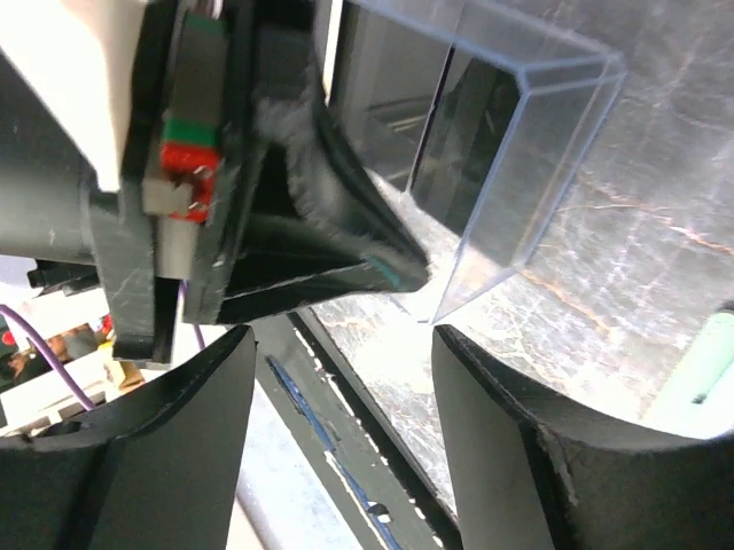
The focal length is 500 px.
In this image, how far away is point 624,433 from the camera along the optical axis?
0.070 metres

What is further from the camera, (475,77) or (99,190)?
(475,77)

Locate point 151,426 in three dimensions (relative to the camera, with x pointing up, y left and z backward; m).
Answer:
(-0.023, 0.032, -0.073)

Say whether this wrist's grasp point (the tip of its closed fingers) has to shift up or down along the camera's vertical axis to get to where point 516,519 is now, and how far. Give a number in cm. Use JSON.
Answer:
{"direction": "down", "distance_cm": 2.0}

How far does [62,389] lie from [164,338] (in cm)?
387.4

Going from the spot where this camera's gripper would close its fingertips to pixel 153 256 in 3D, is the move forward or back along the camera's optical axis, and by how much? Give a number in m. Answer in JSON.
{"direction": "back", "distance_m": 0.054}

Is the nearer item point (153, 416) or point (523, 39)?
point (153, 416)

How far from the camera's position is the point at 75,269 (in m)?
0.365

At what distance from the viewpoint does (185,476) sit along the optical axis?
82 mm

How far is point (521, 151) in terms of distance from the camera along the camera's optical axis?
198mm

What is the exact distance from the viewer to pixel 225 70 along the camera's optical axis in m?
0.077

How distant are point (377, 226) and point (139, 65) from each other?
8.6 centimetres

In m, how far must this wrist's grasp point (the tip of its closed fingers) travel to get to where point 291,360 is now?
0.273

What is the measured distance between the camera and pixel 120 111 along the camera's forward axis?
0.232 feet

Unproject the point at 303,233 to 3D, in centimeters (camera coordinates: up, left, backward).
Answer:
(1.2, 1.9, -14.3)

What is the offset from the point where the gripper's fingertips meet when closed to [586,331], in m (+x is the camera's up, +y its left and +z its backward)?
(-0.005, -0.096, -0.054)

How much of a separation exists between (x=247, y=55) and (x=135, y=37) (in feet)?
0.054

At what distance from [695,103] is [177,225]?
0.503ft

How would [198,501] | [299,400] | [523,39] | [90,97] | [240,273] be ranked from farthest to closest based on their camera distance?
1. [299,400]
2. [523,39]
3. [240,273]
4. [198,501]
5. [90,97]

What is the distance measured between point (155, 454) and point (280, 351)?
1.173 feet

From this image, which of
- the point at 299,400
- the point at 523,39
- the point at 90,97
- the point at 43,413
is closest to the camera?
the point at 90,97

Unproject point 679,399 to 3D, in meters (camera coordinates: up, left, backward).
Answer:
(-0.045, -0.112, -0.180)

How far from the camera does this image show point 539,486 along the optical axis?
67 millimetres

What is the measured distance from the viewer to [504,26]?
0.187 metres

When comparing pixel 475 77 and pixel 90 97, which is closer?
pixel 90 97

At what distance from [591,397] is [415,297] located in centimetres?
10.0

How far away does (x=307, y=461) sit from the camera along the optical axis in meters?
0.451
